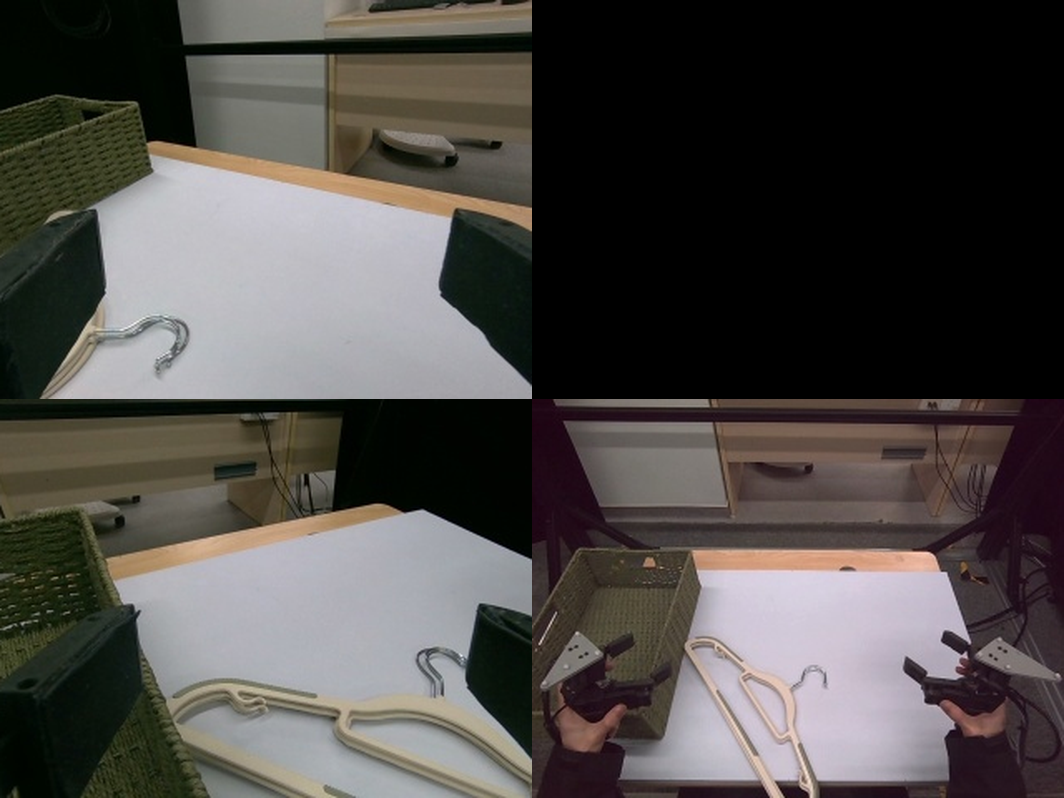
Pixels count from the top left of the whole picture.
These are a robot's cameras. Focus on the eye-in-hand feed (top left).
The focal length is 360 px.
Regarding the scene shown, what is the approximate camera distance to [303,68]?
1512 millimetres

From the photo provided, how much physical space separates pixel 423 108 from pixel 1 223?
4.564ft

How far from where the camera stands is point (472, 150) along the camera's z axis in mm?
1956

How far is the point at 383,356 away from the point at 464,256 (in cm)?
22.5

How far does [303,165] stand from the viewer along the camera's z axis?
5.682 feet

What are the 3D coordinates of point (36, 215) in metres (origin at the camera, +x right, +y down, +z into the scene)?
(-0.305, 0.021, 0.454)

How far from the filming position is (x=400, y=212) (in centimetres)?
45.0

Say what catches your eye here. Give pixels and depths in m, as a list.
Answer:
- hook [137,328]: 0.318 m

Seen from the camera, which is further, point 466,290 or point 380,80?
point 380,80

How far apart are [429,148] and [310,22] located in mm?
870

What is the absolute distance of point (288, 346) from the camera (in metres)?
0.295

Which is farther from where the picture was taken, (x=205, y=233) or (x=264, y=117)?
(x=264, y=117)

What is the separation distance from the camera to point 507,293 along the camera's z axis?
7.6cm

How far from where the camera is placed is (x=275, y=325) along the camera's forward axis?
315mm

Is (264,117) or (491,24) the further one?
(264,117)

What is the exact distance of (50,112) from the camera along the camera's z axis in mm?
676

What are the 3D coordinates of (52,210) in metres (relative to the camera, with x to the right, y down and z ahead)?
(-0.293, 0.015, 0.472)

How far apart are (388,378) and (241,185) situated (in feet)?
1.117
